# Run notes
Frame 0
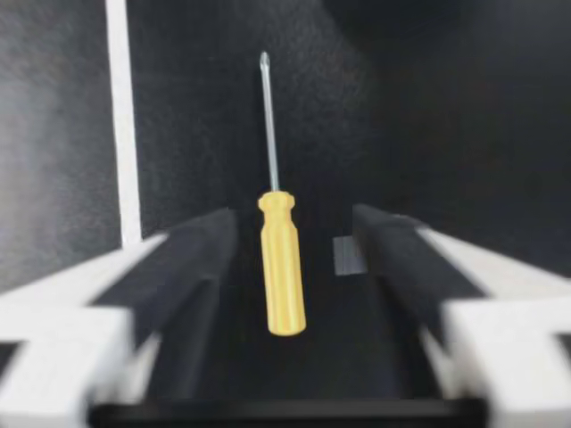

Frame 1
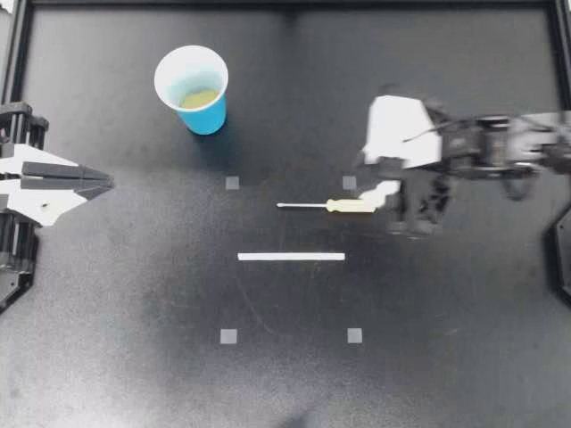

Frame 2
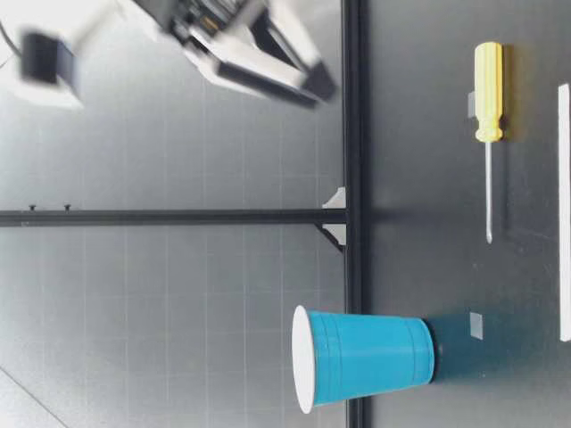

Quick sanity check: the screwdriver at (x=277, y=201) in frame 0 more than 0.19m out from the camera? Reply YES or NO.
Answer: YES
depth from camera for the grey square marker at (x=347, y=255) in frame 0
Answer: Its depth is about 0.283m.
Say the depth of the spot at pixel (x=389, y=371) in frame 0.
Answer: 0.280m from the camera.
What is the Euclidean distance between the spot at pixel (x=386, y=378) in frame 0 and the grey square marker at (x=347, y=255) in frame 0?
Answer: Roughly 0.063m.
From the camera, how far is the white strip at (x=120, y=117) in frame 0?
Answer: 0.280m from the camera.
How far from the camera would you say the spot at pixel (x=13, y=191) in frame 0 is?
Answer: About 0.273m.
